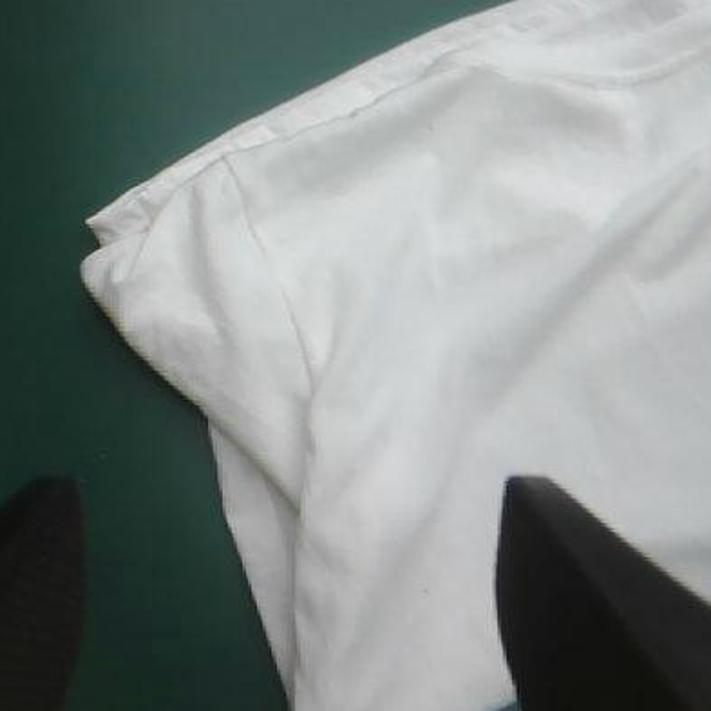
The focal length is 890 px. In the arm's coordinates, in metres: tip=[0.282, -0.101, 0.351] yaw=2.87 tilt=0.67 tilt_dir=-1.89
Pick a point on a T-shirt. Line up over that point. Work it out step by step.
T-shirt: at (559, 241)
Going straight down, the gripper lands at: (275, 574)
Error right in the picture ≈ 0.137 m
Error up in the picture ≈ 0.146 m
Picture right, in the arm's axes = (cos(yaw), sin(yaw)) = (cos(2.87), sin(2.87)) = (-0.963, 0.268)
Picture up, in the arm's axes = (-sin(yaw), cos(yaw)) = (-0.268, -0.963)
Move = error right · picture right + error up · picture up = 0.137 · (-0.963, 0.268) + 0.146 · (-0.268, -0.963) = (-0.171, -0.104) m
Target = tip + move = (0.282, -0.101) + (-0.171, -0.104) = (0.111, -0.205) m
Distance to move = √((-0.171)² + (-0.104)²) = 0.200 m
Lined up before the move (within 0.02 m)? 0.200 ≥ 0.02, so no
